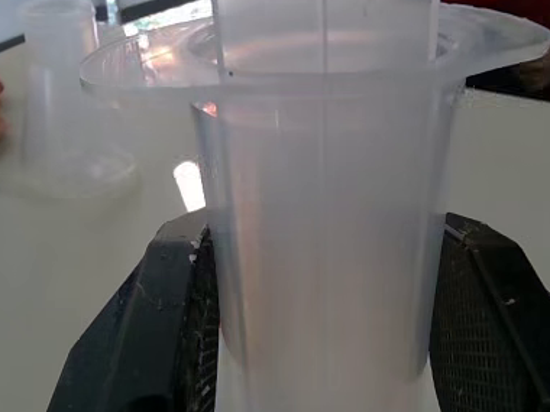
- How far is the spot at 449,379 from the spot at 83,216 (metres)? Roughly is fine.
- Best guess: 0.36 metres.
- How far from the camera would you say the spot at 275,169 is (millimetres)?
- Roughly 73 millimetres from the viewpoint.
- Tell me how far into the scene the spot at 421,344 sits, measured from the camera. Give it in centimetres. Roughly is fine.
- Somewhere near 9 centimetres.
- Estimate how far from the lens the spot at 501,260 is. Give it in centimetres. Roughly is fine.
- The spot at 501,260 sits about 7 centimetres away.
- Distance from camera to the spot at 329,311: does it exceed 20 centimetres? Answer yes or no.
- no
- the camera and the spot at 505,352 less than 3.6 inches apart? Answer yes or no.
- yes
